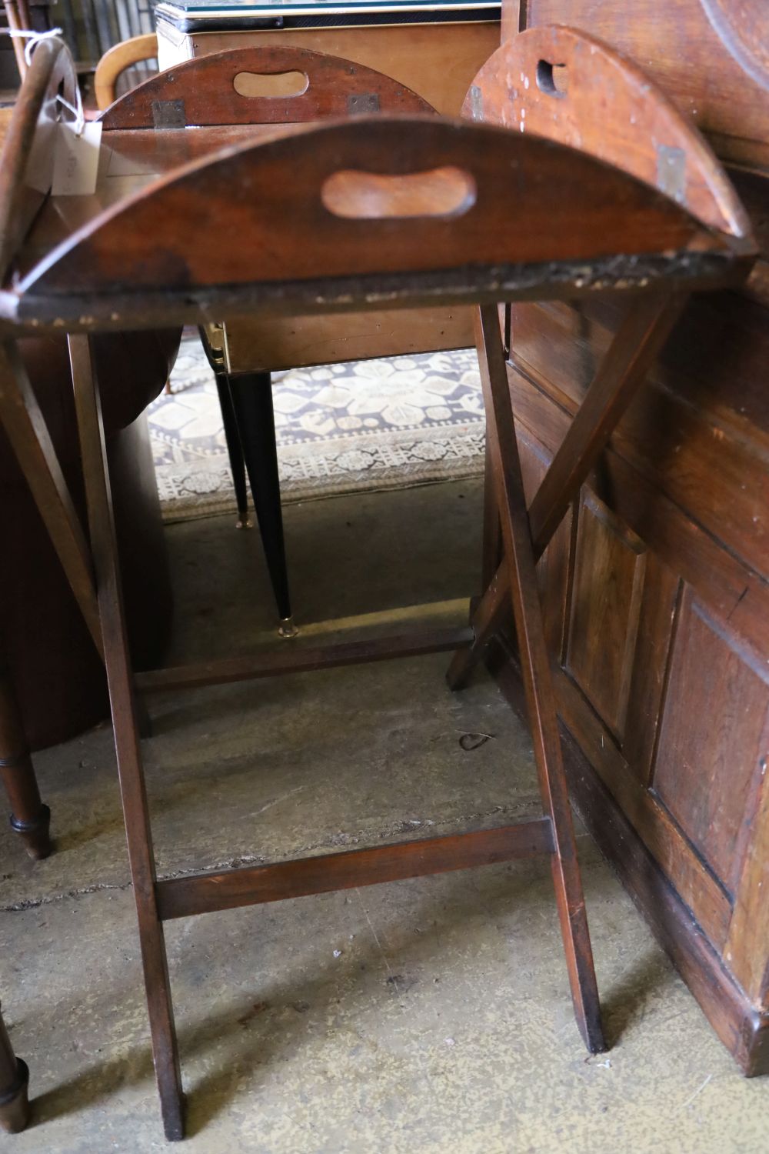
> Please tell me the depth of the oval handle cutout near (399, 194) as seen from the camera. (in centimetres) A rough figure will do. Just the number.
99
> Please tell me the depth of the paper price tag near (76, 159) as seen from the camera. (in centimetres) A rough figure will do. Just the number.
127
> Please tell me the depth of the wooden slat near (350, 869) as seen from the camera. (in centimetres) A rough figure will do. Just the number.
138
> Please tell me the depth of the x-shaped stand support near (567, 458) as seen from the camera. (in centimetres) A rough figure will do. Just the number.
135
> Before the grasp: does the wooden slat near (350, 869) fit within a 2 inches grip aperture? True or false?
True
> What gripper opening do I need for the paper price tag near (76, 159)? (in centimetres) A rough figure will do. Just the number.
4
